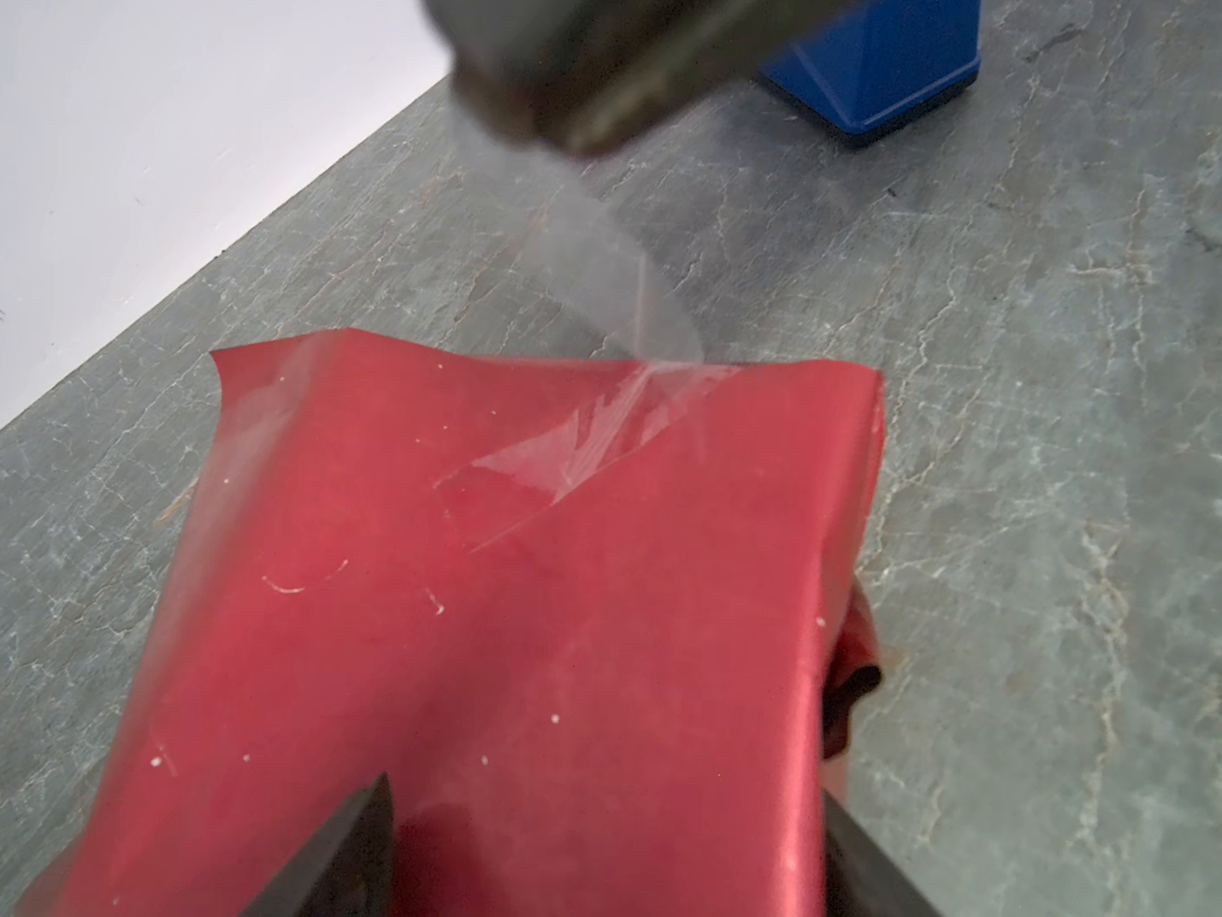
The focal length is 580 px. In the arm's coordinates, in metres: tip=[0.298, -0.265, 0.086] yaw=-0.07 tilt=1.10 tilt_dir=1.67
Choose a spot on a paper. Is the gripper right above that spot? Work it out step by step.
Paper: at (499, 611)
Spot straight below the gripper: (570, 827)
Offset right in the image ≈ -0.011 m
Offset up in the image ≈ 0.033 m
Image right, in the arm's axes = (cos(yaw), sin(yaw)) = (cos(-0.07), sin(-0.07)) = (0.998, -0.070)
Image up, in the arm's axes = (-sin(yaw), cos(yaw)) = (0.070, 0.998)
Move = offset right * image right + offset up * image up = -0.011 * (0.998, -0.070) + 0.033 * (0.070, 0.998) = (-0.009, 0.034) m
Target = tip + move = (0.298, -0.265) + (-0.009, 0.034) = (0.289, -0.231) m
Distance to move = sqrt((-0.009)^2 + 0.034^2) = 0.035 m
Lined up (within 0.02 m)? 0.035 >= 0.02, so no
